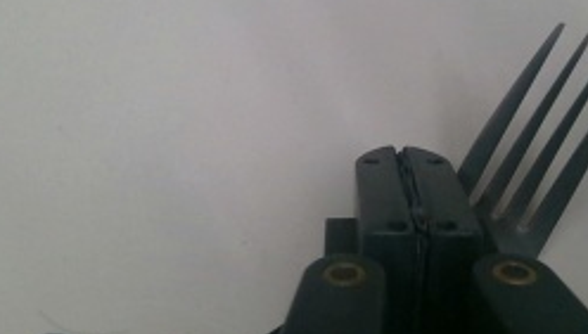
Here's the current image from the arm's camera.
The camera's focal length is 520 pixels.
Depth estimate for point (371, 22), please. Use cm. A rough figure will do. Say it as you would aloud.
Twelve centimetres.
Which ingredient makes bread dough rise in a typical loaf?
Yeast.
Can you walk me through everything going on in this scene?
A dark gripper with its two jaws close together reaches up from the bottom of the view, with a brassy ring on each side. Just to its right is a fork with its tines pointing up and to the right, partly cut off by the edge of the photo. Behind them is a plain, pale surface that is otherwise mostly empty.
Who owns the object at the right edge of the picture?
I can't tell from the photo who owns it.
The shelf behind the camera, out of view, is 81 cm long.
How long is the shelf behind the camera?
It is 81 cm long.
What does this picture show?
It shows a dark robotic gripper next to a fork against a plain, pale surface.
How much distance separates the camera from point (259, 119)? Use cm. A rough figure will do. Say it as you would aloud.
Twelve centimetres.
